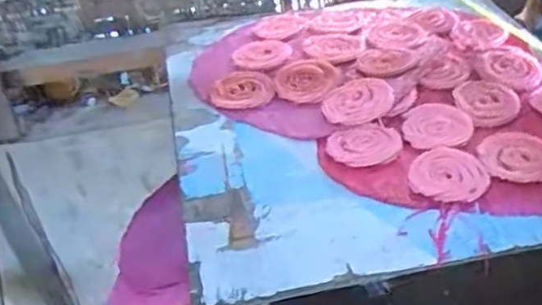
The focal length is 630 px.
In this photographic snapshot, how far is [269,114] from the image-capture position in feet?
2.537

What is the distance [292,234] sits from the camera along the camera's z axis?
606mm

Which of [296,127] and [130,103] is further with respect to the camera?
[130,103]

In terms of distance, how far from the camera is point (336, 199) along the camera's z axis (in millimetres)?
646

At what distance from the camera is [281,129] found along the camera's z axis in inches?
29.42

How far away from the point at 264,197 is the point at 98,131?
62.2 centimetres

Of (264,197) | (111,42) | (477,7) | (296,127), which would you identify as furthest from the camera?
(111,42)

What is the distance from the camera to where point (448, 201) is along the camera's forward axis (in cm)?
62.0

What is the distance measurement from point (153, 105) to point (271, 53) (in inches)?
16.05

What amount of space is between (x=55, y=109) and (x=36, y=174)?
0.132 m

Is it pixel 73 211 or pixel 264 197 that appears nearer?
pixel 264 197

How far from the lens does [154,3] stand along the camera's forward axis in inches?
49.34

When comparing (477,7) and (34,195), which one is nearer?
(477,7)

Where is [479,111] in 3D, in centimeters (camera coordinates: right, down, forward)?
(24.8, -4.9, 74.1)

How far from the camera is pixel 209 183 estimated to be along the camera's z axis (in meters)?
0.673

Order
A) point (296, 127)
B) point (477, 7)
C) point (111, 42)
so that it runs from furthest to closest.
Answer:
point (111, 42) → point (477, 7) → point (296, 127)

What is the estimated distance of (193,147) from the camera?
2.397ft

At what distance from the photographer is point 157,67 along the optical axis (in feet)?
4.149

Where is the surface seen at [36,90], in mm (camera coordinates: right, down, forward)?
(-448, -118, 1214)

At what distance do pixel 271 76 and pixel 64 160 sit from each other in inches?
21.82

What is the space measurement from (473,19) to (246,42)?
0.339 meters

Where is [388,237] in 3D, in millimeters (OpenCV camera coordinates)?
(111, 80, 589)

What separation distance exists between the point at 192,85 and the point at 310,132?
0.190 meters
